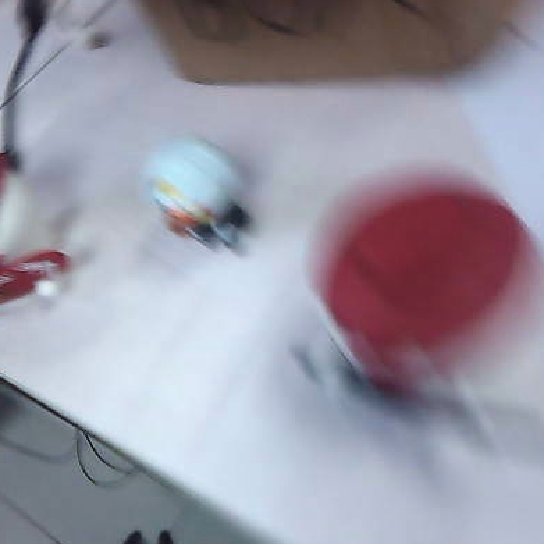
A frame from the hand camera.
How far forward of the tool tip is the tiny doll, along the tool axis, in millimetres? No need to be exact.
201
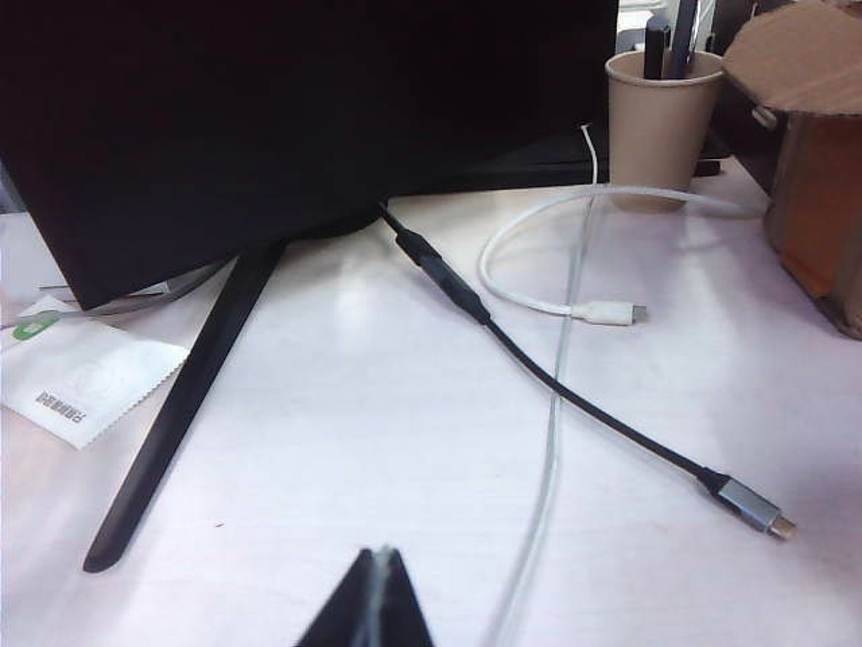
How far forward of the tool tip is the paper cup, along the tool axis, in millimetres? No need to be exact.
339
